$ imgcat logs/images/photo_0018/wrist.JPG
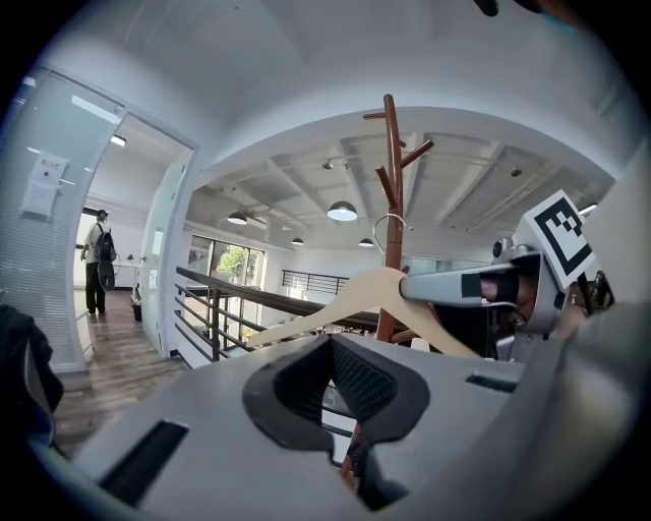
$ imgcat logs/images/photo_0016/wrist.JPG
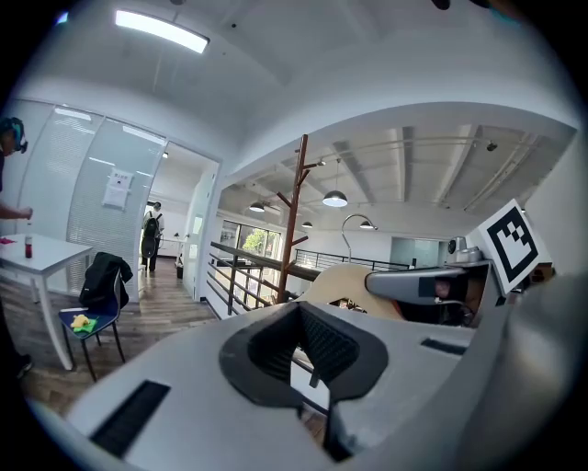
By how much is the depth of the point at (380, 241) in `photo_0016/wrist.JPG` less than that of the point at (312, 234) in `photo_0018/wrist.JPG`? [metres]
1.60 m
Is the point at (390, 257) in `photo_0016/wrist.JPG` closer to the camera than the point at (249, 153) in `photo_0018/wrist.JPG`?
No
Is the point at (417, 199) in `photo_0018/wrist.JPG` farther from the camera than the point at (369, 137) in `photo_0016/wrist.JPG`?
Yes
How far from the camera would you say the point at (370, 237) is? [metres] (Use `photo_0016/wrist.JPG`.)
6.32 m
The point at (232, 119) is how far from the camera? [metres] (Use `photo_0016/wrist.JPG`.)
2.10 m
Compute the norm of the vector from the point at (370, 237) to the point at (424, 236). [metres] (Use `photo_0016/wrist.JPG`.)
2.46 m
